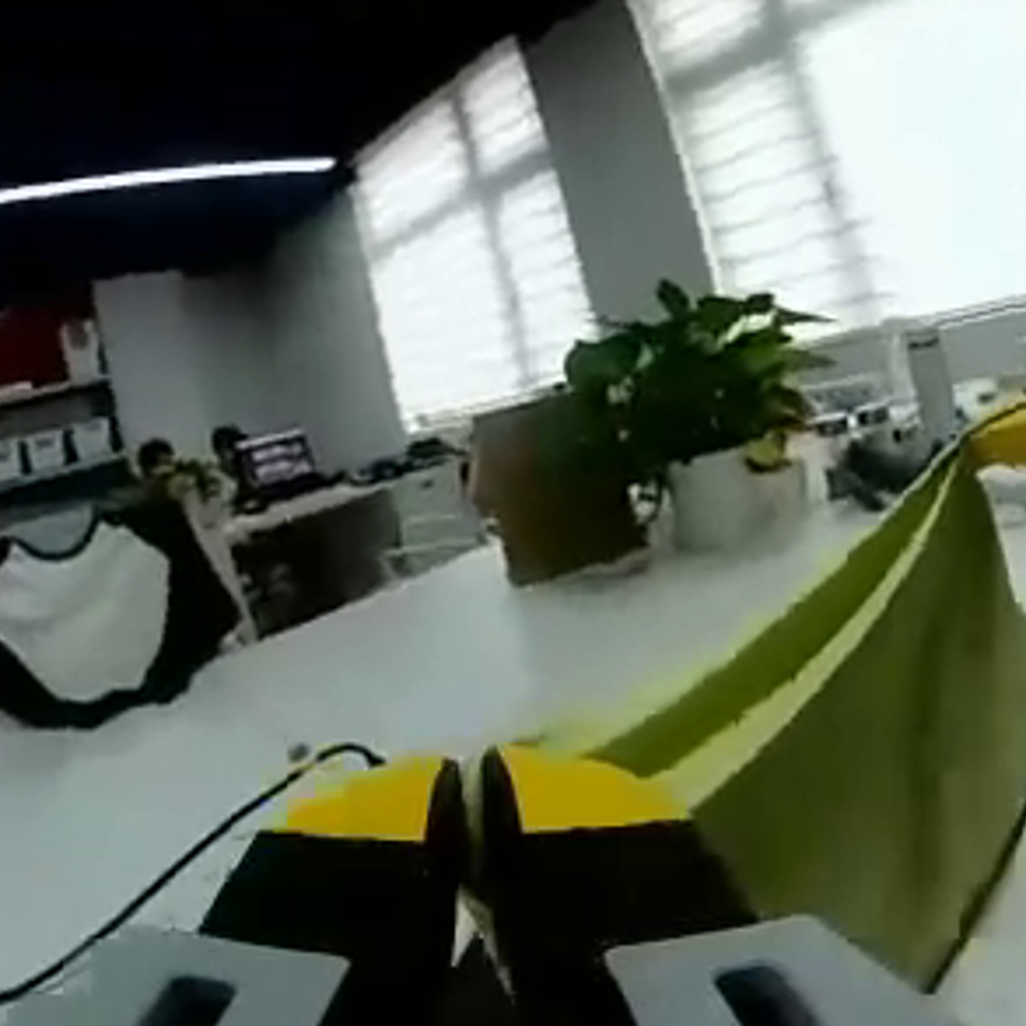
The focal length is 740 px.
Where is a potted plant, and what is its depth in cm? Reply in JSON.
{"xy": [684, 397], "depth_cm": 96.6}
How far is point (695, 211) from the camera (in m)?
2.678
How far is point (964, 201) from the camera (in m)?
1.915
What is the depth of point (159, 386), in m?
4.909
